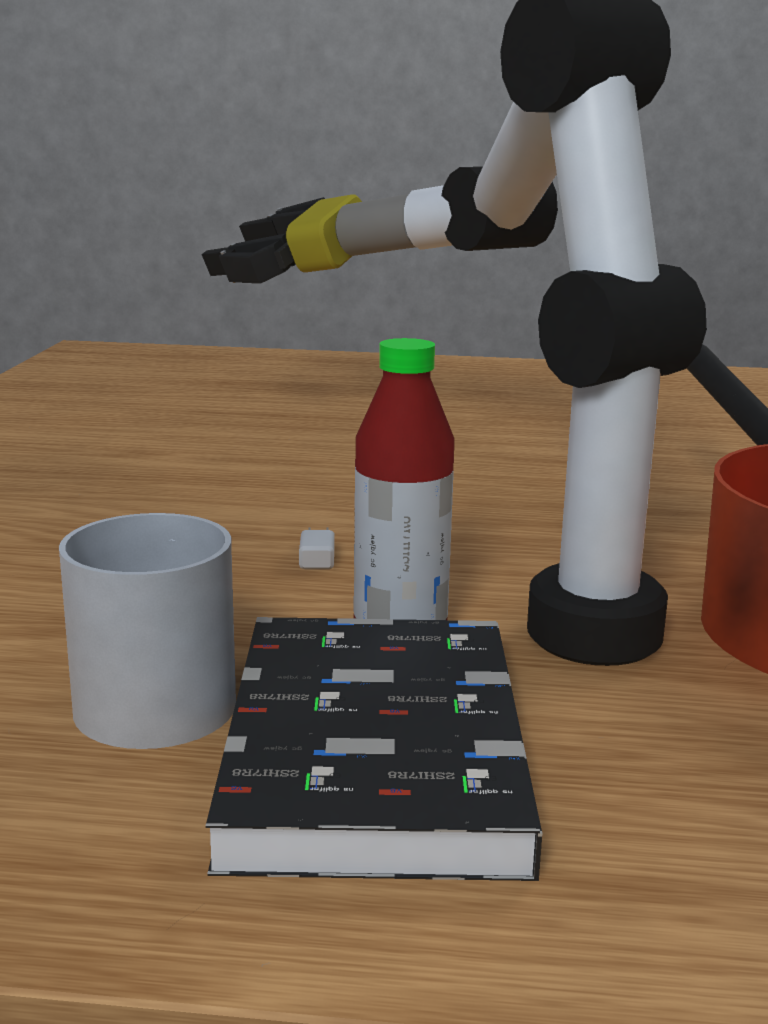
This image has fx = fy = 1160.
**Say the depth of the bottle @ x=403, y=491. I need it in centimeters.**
62.7 centimeters, roughly.

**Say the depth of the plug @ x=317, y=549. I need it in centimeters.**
77.2 centimeters, roughly.

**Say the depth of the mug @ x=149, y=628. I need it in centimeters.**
54.2 centimeters, roughly.

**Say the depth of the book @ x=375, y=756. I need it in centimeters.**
51.6 centimeters, roughly.

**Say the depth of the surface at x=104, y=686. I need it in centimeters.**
55.5 centimeters, roughly.

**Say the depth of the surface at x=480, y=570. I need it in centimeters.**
78.3 centimeters, roughly.

